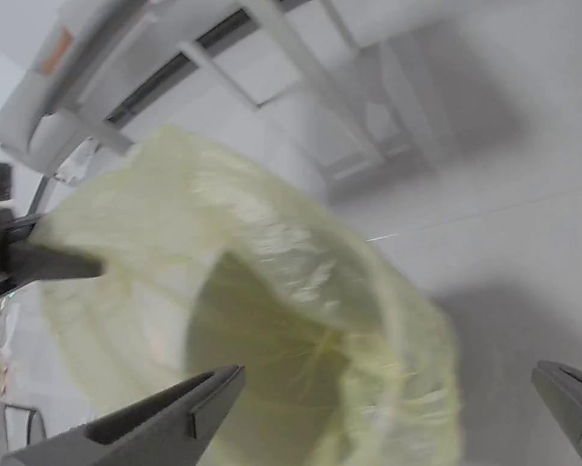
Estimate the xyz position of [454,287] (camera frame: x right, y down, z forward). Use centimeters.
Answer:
(21.5, 7.6, 37.7)

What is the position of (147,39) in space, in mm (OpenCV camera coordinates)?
(-183, -219, 333)

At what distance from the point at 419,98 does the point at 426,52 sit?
0.143 meters

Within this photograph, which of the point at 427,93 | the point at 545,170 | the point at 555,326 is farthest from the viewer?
the point at 427,93

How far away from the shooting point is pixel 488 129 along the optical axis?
419 mm

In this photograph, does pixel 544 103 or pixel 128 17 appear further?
pixel 544 103

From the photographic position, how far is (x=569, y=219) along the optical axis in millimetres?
299

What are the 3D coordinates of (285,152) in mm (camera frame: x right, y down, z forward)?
(-17, -182, 715)

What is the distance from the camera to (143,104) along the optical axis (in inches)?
67.74

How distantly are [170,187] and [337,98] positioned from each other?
0.896ft

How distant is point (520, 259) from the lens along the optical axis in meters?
0.330

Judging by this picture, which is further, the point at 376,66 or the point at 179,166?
the point at 376,66

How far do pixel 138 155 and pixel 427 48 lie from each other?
24.62 inches

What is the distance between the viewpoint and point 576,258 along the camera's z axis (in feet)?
0.921

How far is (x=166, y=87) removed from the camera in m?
1.577

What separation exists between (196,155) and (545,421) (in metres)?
0.445

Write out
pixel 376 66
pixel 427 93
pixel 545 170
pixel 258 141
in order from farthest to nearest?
1. pixel 258 141
2. pixel 376 66
3. pixel 427 93
4. pixel 545 170

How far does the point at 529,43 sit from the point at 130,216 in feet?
2.239

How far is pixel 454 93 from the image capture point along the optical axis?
1.589ft

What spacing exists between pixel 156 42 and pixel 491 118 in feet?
1.644

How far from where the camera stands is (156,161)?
0.764 feet

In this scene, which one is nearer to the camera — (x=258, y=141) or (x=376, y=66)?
(x=376, y=66)

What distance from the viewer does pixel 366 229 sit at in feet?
1.648
